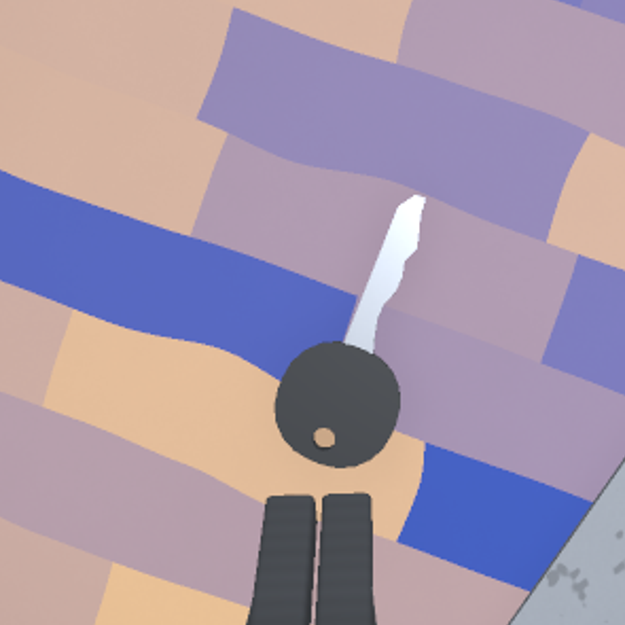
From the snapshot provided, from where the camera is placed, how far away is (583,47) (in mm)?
132

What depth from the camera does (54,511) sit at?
0.145m

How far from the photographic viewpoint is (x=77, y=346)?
0.144 m

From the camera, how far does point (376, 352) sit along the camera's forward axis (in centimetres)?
13.7

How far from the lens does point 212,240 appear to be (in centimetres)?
14.0

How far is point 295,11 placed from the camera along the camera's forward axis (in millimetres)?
138

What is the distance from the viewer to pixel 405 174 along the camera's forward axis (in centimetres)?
13.6

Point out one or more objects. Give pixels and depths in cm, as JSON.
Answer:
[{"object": "key", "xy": [350, 369], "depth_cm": 13.5}]
